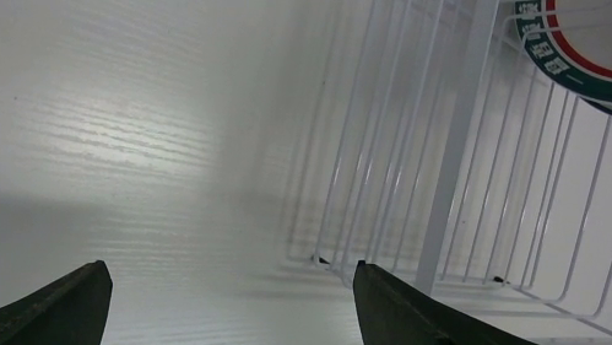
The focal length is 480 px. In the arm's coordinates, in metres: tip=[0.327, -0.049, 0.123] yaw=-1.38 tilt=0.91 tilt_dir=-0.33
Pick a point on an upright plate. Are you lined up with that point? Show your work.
Upright plate: pixel (578, 11)
Where the gripper would land if it went straight down: (115, 229)
Error right in the picture ≈ 0.347 m
Error up in the picture ≈ 0.146 m
Picture right, in the arm's axes = (cos(yaw), sin(yaw)) = (cos(-1.38), sin(-1.38)) = (0.190, -0.982)
Picture up, in the arm's axes = (-sin(yaw), cos(yaw)) = (0.982, 0.190)
Move = error right × picture right + error up × picture up = 0.347 × (0.190, -0.982) + 0.146 × (0.982, 0.190) = (0.209, -0.313) m
New position = tip + move = (0.327, -0.049) + (0.209, -0.313) = (0.536, -0.362) m
Distance to move = √(0.209² + (-0.313)²) = 0.376 m
Lined up (within 0.02 m)? 0.376 ≥ 0.02, so no
